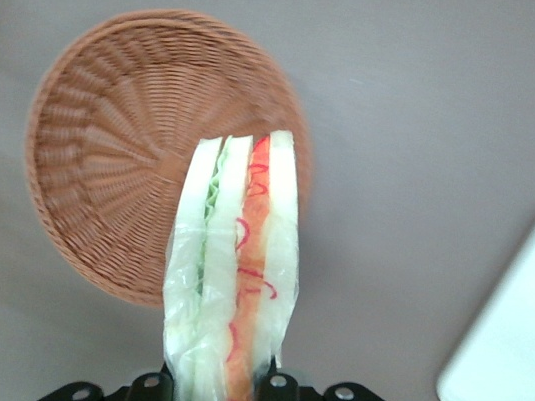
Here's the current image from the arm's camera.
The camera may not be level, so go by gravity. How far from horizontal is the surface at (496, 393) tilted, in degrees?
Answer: 1
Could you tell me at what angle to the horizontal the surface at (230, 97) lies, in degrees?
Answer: 2
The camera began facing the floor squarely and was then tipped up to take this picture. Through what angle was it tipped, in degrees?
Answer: 7
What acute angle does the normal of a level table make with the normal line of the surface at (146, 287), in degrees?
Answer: 56
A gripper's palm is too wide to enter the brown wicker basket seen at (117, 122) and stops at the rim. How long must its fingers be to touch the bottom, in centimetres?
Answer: 4.6
